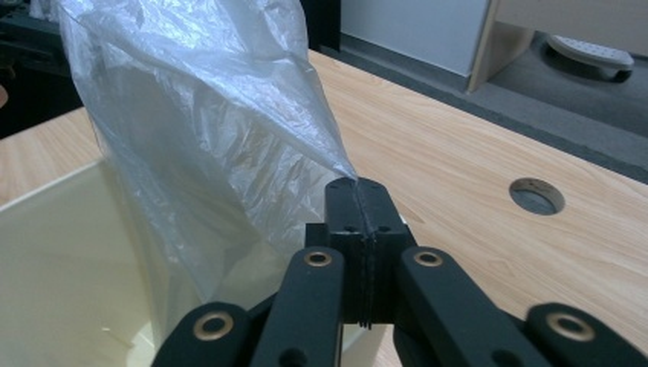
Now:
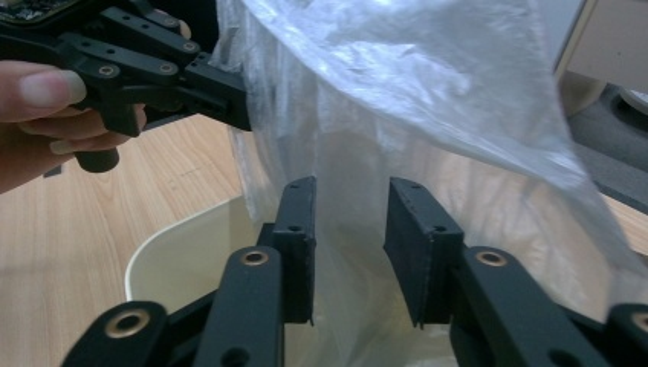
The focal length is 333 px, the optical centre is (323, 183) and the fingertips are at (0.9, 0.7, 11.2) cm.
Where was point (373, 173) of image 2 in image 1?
[188, 110]
